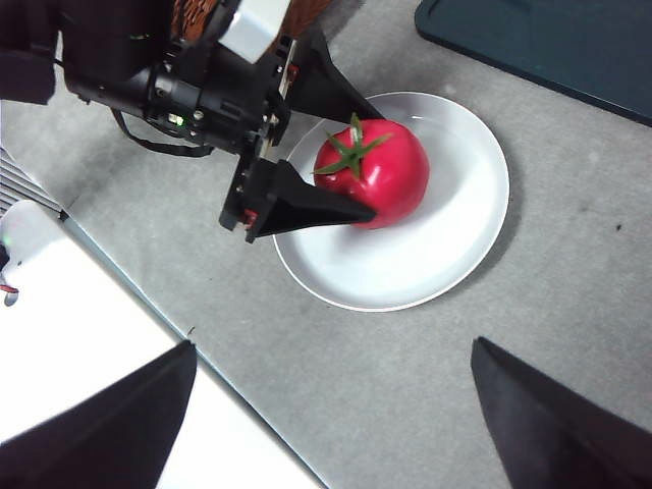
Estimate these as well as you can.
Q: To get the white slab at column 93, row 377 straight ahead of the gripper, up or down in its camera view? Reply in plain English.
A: Down from the camera's view.
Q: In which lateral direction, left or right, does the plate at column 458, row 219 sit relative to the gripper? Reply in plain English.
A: Going by the photo, right.
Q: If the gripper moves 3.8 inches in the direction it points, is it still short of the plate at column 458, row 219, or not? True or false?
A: True.
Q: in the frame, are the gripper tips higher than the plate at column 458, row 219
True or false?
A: False.
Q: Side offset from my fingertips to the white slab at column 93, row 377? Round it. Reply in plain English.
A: 8 inches to the left, more or less.
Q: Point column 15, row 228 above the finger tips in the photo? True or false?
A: True.
